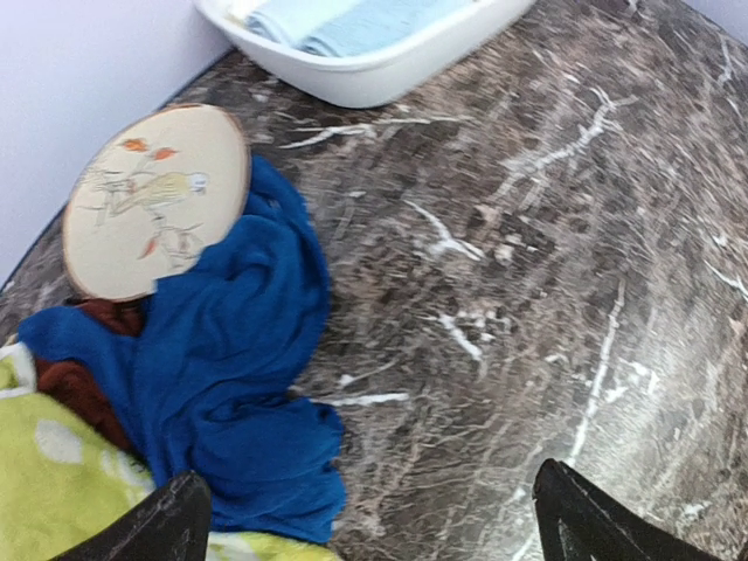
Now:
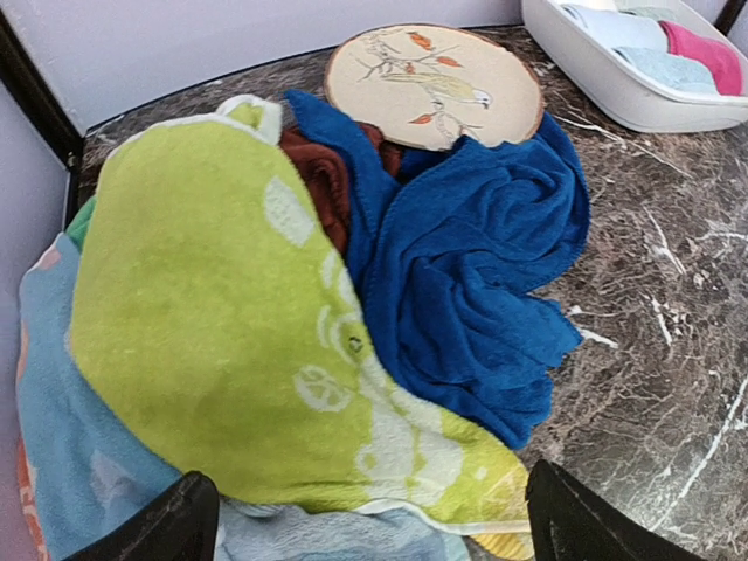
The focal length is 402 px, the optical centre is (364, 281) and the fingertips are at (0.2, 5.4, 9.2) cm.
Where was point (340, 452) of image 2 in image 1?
out of view
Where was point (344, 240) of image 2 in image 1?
[118, 422]
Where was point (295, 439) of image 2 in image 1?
out of view
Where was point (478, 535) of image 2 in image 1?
out of view
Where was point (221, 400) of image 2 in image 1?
out of view
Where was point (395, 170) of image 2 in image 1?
[135, 327]
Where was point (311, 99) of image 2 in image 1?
[40, 316]
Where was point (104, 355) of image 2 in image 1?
out of view
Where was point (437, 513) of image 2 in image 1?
out of view
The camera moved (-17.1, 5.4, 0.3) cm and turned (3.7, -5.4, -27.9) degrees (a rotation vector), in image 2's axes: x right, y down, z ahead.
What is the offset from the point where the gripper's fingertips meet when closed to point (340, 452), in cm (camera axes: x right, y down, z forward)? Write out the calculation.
In image 1: out of view, so can't triangulate
Estimated depth ≈ 18.6 cm
Right of the camera ≈ -1.2 cm
Down from the camera ≈ 8.4 cm
From the fingertips = (right, down, depth) - fingertips = (-1.2, 8.4, 18.6) - (0.2, 5.4, 9.2) = (-1.4, 3.0, 9.4) cm
Between the fingers? no
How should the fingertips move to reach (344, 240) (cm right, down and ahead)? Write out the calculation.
In image 1: (118, 422)
Lens distortion: too large to triangulate
Estimated depth ≈ 24.6 cm
Right of the camera = (x - centre x) · depth / focal length = (344 - 364) · 24.6 / 402 = -1.2 cm
Down from the camera = (y - centre y) · depth / focal length = (240 - 281) · 24.6 / 402 = -2.5 cm
From the fingertips = (right, down, depth) - fingertips = (-1.2, -2.5, 24.6) - (0.2, 5.4, 9.2) = (-1.4, -7.9, 15.4) cm
Between the fingers? no
